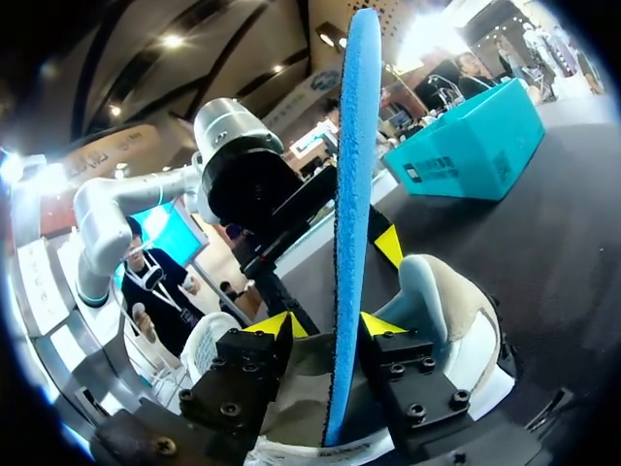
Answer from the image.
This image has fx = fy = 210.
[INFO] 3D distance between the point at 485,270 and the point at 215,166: 277 mm
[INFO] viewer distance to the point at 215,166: 125 mm
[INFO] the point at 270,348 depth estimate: 74 mm
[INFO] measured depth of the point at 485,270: 175 mm
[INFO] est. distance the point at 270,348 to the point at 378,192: 1225 mm
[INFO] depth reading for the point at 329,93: 5405 mm
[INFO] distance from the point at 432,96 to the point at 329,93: 3228 mm
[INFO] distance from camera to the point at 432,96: 4163 mm
